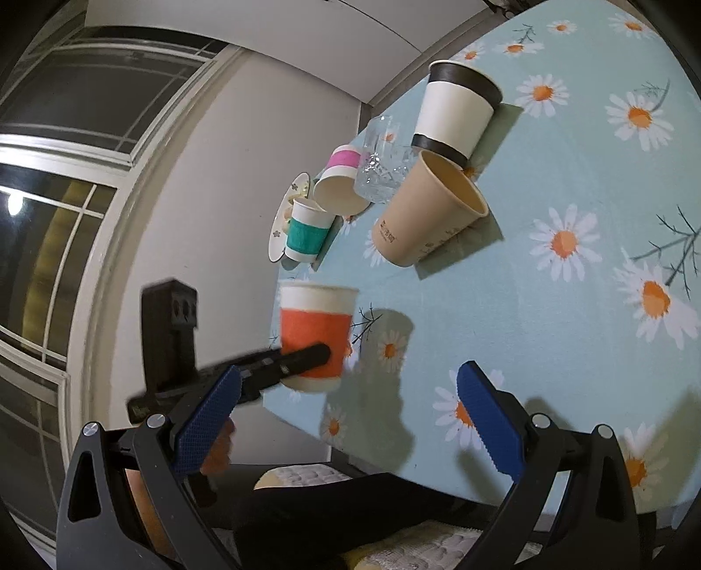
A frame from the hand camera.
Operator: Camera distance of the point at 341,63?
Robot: 1085 millimeters
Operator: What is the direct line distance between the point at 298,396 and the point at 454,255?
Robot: 314 millimeters
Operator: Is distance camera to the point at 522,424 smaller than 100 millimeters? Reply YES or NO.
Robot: YES
